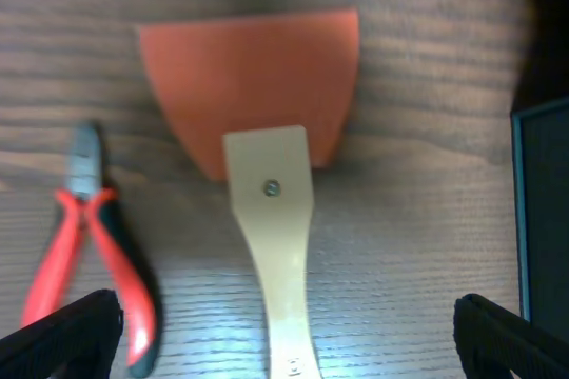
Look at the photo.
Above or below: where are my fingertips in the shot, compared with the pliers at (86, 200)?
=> In the shot, the fingertips are below the pliers at (86, 200).
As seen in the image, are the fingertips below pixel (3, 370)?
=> No.
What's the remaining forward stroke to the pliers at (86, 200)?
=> Around 0.056 m forward.
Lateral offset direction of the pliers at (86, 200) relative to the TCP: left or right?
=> The pliers at (86, 200)? left.
